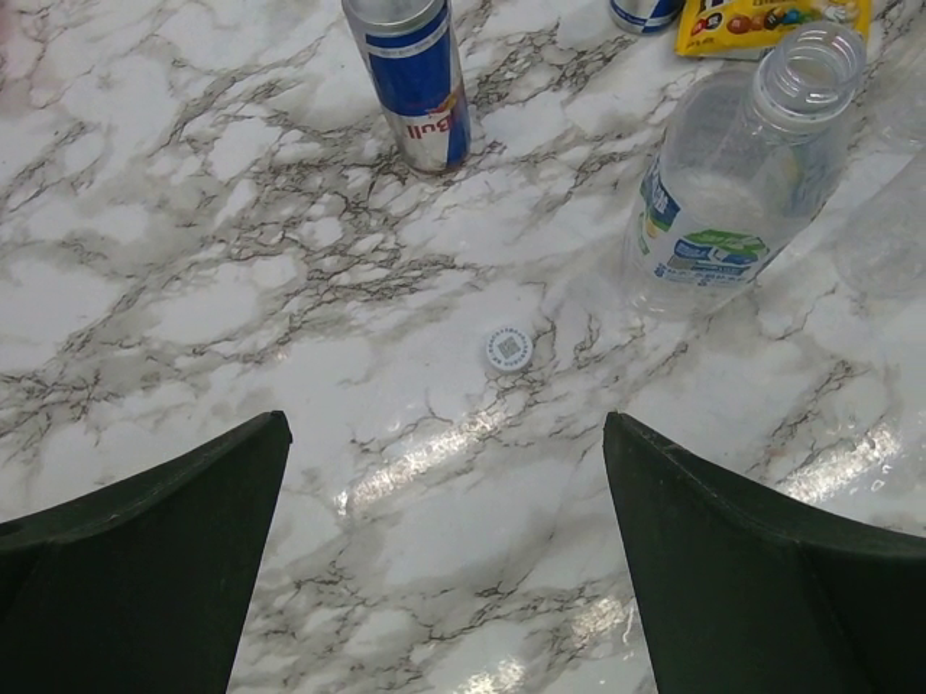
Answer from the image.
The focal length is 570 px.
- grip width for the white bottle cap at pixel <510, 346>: 1.2 inches.
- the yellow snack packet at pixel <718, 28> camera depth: 14.5 inches.
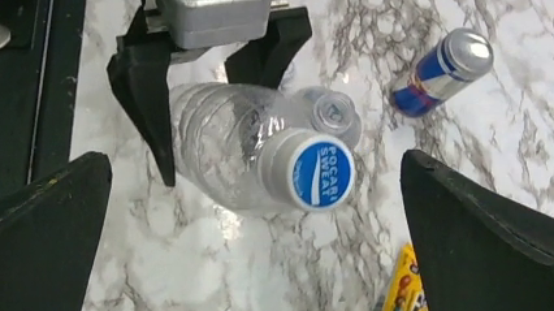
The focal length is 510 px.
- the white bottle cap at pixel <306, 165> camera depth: 7.3 inches.
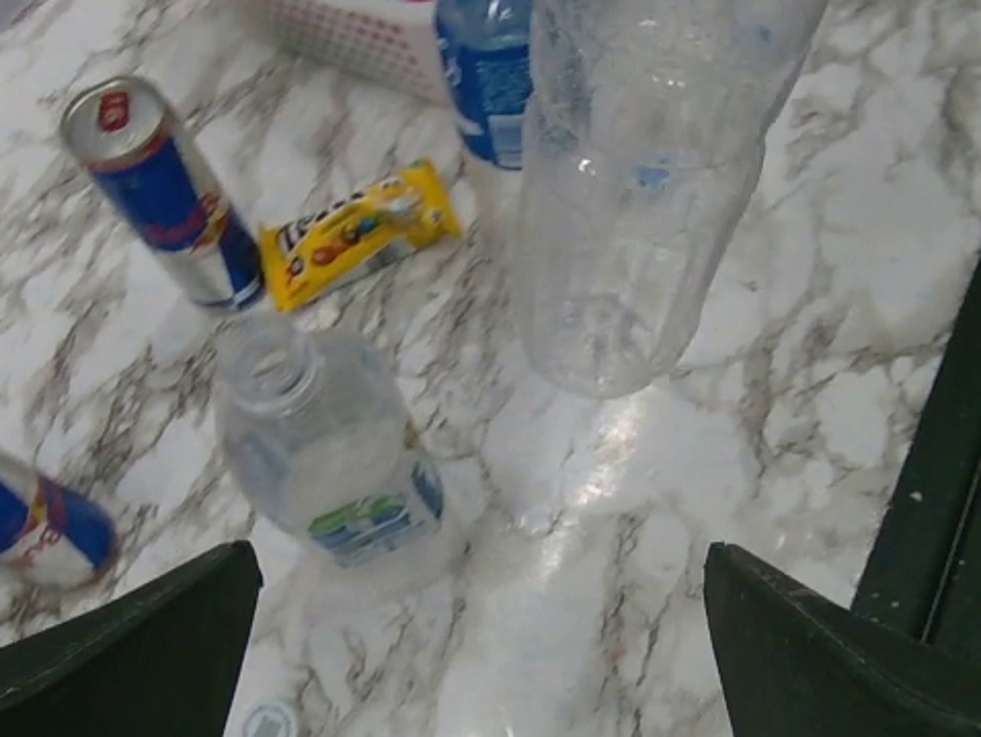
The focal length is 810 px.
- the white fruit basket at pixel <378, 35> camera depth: 18.6 inches.
